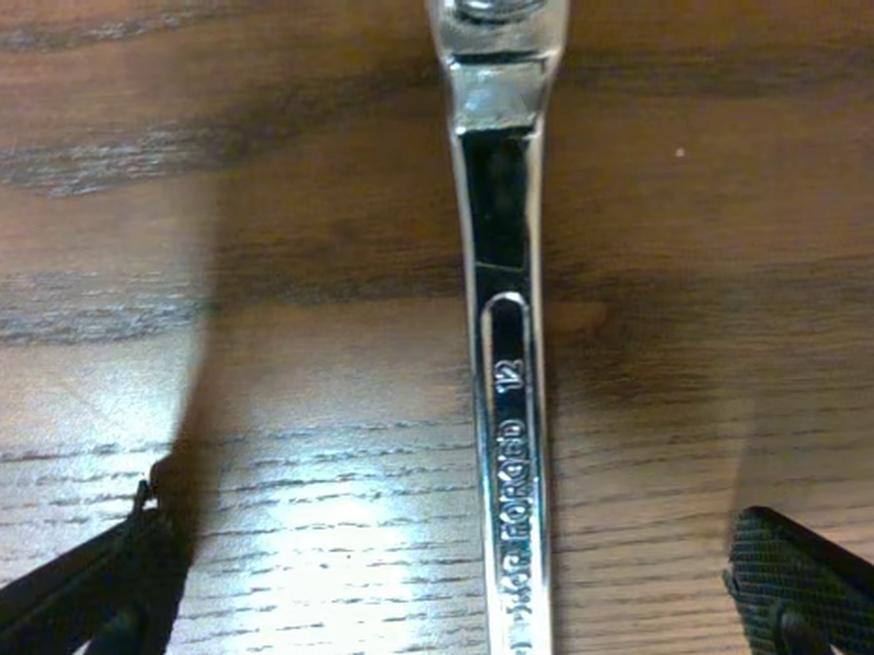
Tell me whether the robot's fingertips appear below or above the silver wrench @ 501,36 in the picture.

below

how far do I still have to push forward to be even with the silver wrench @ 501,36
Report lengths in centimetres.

approx. 1 cm

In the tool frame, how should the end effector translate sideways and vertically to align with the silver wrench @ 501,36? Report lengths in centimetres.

1 cm right, then 7 cm up

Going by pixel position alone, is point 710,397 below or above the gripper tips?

above

